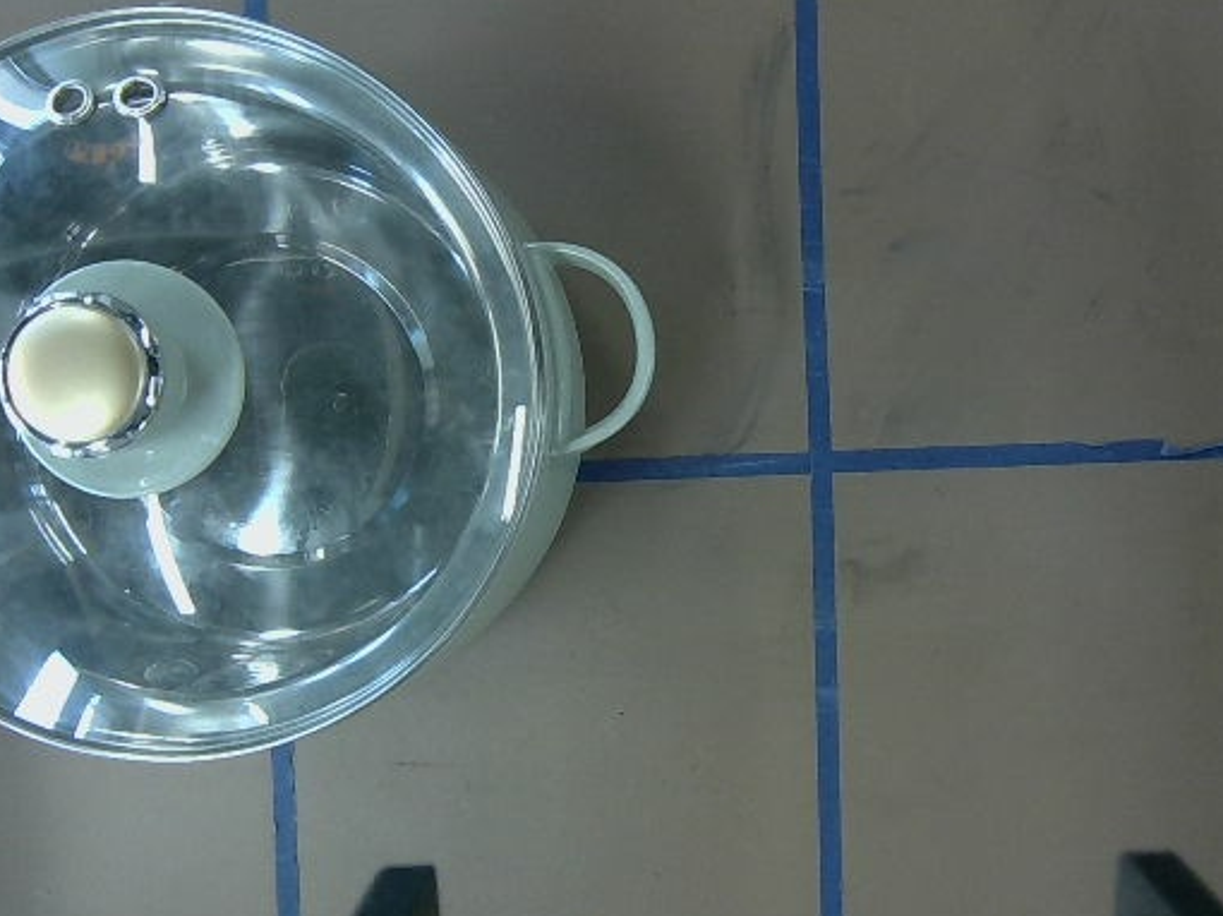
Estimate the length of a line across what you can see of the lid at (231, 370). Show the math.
True size ≈ 23.7 cm
Opposite edges: (231, 17), (231, 751)
Size in pixels = 751 - 17 = 734 px
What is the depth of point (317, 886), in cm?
49.6
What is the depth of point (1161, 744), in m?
0.498
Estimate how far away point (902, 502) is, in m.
0.494
